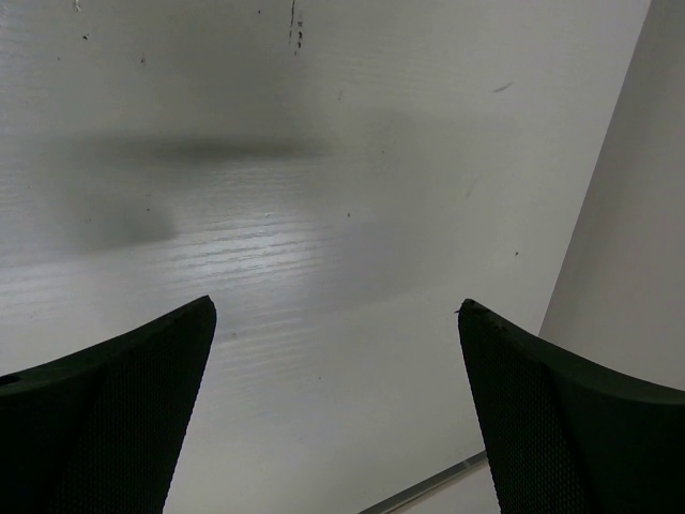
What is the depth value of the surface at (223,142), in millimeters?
163
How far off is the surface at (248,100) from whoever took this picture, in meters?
0.161
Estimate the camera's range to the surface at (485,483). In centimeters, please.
40.9
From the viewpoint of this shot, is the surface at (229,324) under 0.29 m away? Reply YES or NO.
YES.
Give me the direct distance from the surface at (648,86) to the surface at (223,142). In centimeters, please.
27.8
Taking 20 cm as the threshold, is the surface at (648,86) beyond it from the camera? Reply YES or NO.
YES.
